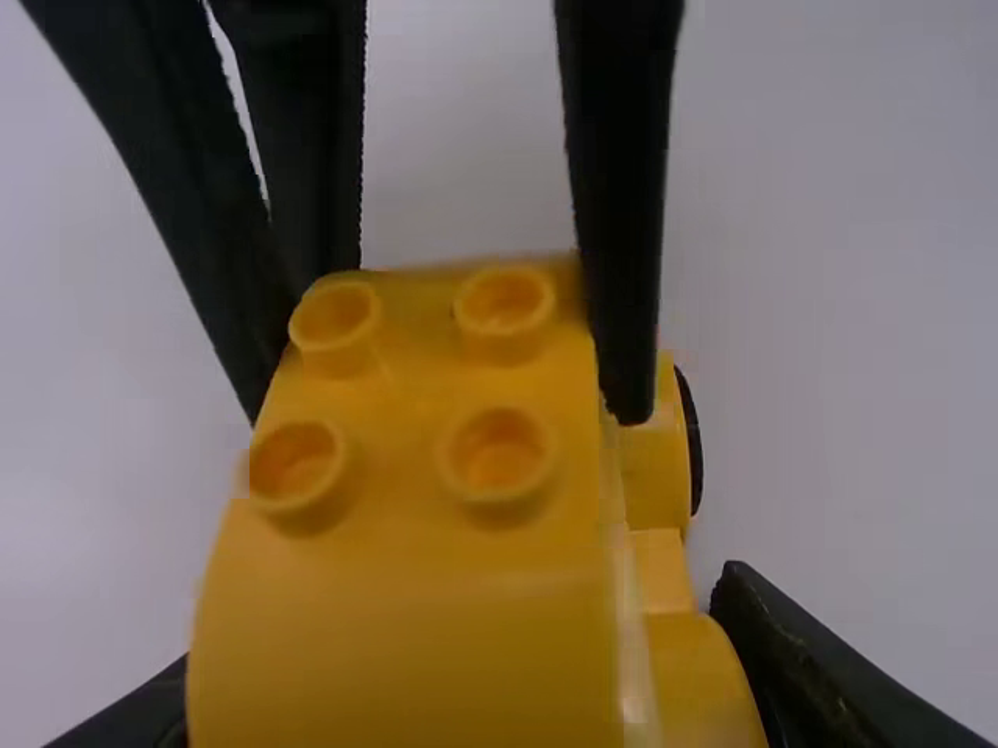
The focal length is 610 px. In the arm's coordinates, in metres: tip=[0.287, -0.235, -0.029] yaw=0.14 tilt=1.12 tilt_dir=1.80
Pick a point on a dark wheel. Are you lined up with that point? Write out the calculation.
Dark wheel: at (693, 440)
Where the gripper would land if lowered straight down: (515, 600)
Offset right in the picture ≈ 0.030 m
Offset up in the picture ≈ 0.021 m
Picture right, in the arm's axes = (cos(yaw), sin(yaw)) = (cos(0.14), sin(0.14)) = (0.990, 0.140)
Picture up, in the arm's axes = (-sin(yaw), cos(yaw)) = (-0.140, 0.990)
Move = offset right × picture right + offset up × picture up = 0.030 × (0.990, 0.140) + 0.021 × (-0.140, 0.990) = (0.027, 0.025) m
Target = tip + move = (0.287, -0.235) + (0.027, 0.025) = (0.314, -0.210) m
Length of the move = √(0.027² + 0.025²) = 0.037 m
Lined up (within 0.02 m)? 0.037 ≥ 0.02, so no
